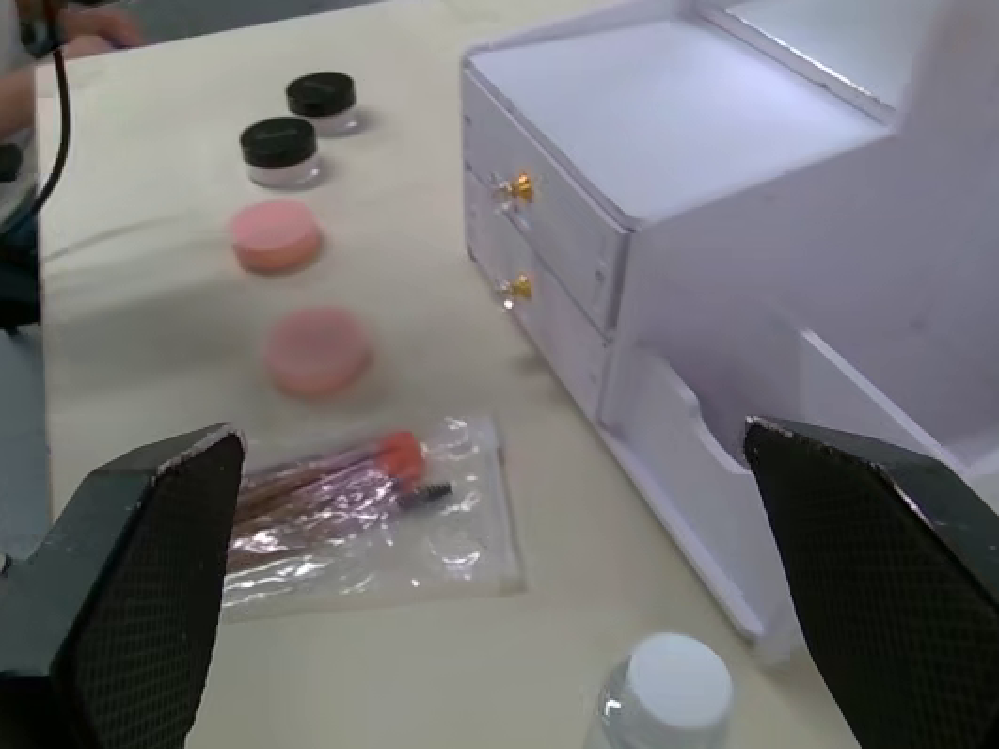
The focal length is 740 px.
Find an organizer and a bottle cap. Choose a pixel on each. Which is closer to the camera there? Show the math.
Organizer: at (794, 206), depth ≈ 27.7 cm
Bottle cap: at (678, 695), depth ≈ 19.0 cm
Compare the depths: 19.0 < 27.7
Answer: bottle cap
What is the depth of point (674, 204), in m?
0.266
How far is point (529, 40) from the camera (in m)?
0.361
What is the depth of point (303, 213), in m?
0.459
